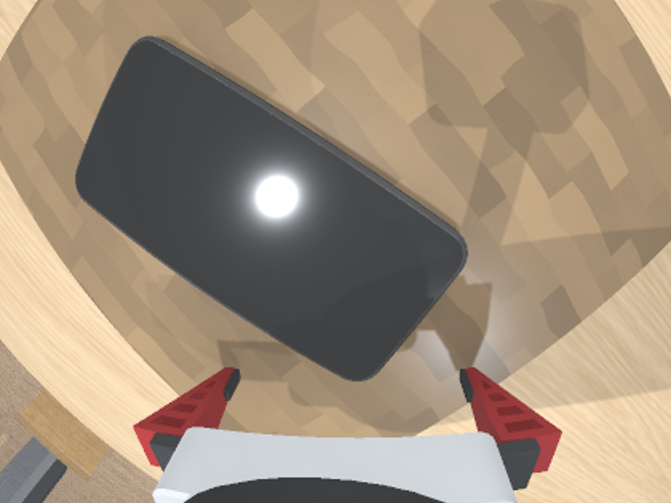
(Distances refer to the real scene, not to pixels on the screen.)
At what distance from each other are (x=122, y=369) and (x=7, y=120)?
0.449ft

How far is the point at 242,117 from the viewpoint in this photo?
0.375 feet

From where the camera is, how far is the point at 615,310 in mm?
131

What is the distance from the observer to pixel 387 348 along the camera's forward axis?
0.435 feet

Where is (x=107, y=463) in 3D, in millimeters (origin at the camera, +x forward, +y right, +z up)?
(1510, -1194, -1083)

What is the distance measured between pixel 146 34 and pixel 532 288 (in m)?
0.176

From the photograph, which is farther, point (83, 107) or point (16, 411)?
point (16, 411)

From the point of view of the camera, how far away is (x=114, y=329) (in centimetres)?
15.7

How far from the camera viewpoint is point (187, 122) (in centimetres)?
11.6

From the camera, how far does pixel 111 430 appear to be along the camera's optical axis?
180mm

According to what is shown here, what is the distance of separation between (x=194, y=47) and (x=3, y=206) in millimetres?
137

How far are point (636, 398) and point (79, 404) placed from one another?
0.310m

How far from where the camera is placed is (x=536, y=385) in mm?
145

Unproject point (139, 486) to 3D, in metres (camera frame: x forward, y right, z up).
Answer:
(1.529, -1.034, -1.199)

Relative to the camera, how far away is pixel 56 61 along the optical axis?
0.121m

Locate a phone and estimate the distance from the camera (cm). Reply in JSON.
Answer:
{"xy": [264, 213], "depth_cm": 12.3}
